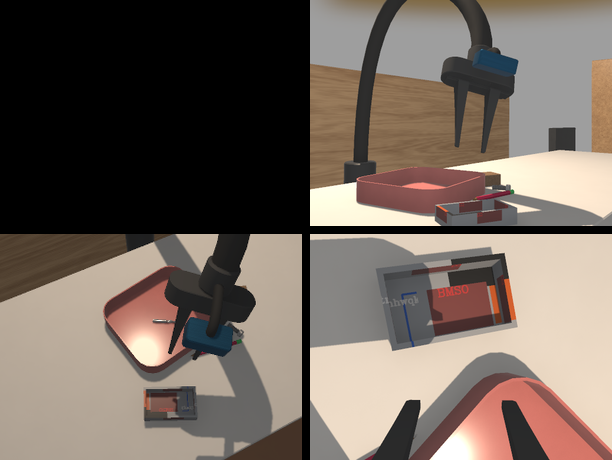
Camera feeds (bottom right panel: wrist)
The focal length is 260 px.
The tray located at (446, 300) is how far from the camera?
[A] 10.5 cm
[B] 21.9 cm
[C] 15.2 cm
[B] 21.9 cm
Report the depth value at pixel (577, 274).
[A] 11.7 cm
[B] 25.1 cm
[B] 25.1 cm
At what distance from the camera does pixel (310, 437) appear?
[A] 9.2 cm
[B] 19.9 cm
[B] 19.9 cm
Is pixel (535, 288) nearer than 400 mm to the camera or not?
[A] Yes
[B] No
[A] Yes
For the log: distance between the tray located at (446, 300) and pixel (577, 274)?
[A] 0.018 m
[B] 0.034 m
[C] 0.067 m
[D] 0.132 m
[D] 0.132 m
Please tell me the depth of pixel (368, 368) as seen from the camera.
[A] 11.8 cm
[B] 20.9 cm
[B] 20.9 cm
